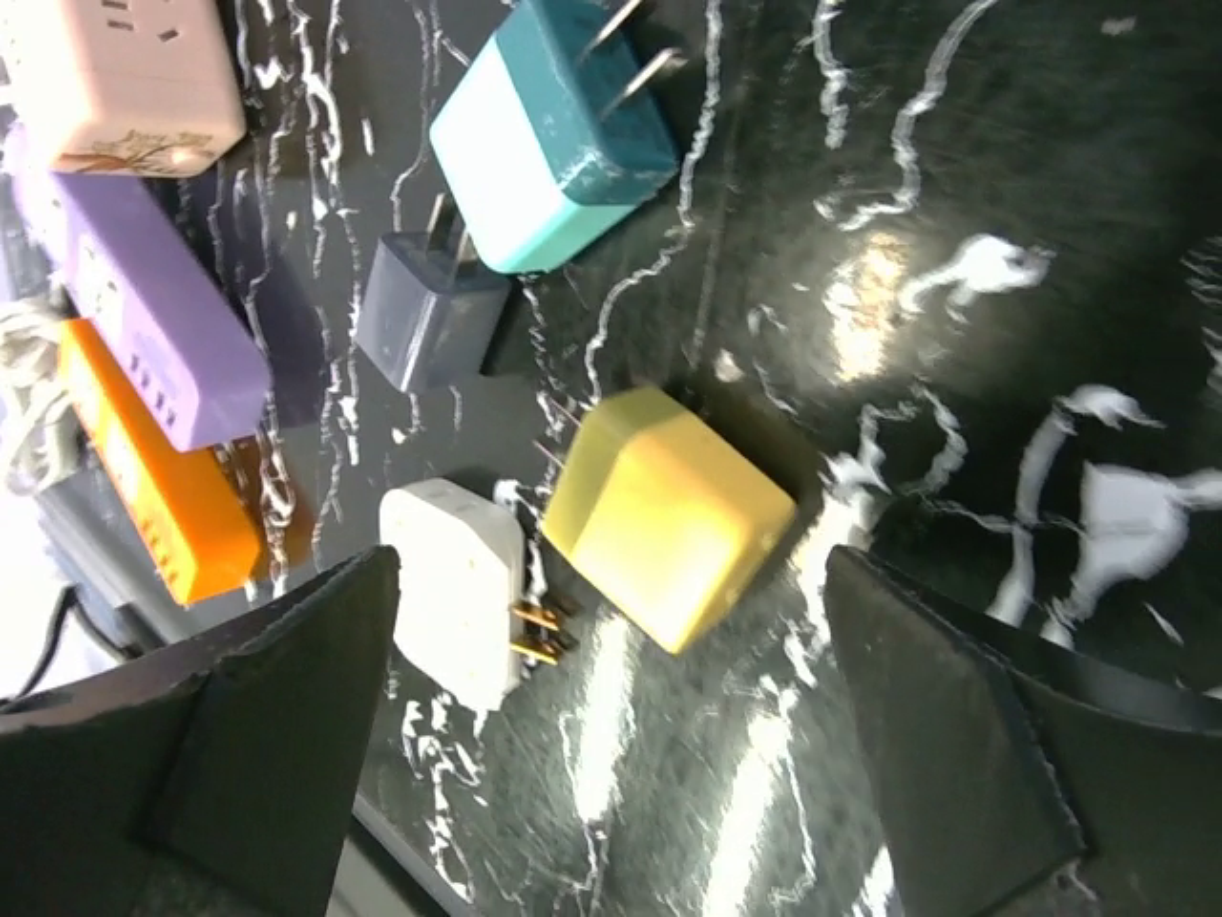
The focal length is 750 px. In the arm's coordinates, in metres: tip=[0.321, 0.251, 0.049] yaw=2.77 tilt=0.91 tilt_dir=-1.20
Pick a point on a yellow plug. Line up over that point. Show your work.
Yellow plug: pixel (659, 514)
Where the gripper would land: (647, 547)
Gap right in the picture ≈ 0.003 m
Gap up in the picture ≈ 0.008 m
Picture right, in the arm's axes = (cos(yaw), sin(yaw)) = (cos(2.77), sin(2.77)) = (-0.932, 0.363)
Picture up, in the arm's axes = (-sin(yaw), cos(yaw)) = (-0.363, -0.932)
Move = gap right × picture right + gap up × picture up = 0.003 × (-0.932, 0.363) + 0.008 × (-0.363, -0.932) = (-0.006, -0.006) m
New position = tip + move = (0.321, 0.251) + (-0.006, -0.006) = (0.315, 0.245) m
Length of the move = √((-0.006)² + (-0.006)²) = 0.008 m
Lined up already (within 0.02 m)? 0.008 < 0.02, so yes
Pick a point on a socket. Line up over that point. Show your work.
Socket: pixel (134, 277)
Where the gripper would land: (647, 547)
Gap right in the picture ≈ -0.254 m
Gap up in the picture ≈ 0.058 m
Picture right, in the arm's axes = (cos(yaw), sin(yaw)) = (cos(2.77), sin(2.77)) = (-0.932, 0.363)
Picture up, in the arm's axes = (-sin(yaw), cos(yaw)) = (-0.363, -0.932)
Move = gap right × picture right + gap up × picture up = -0.254 × (-0.932, 0.363) + 0.058 × (-0.363, -0.932) = (0.216, -0.146) m
New position = tip + move = (0.321, 0.251) + (0.216, -0.146) = (0.537, 0.105) m
Length of the move = √(0.216² + (-0.146)²) = 0.261 m
Lined up already (within 0.02 m)? 0.261 ≥ 0.02, so no
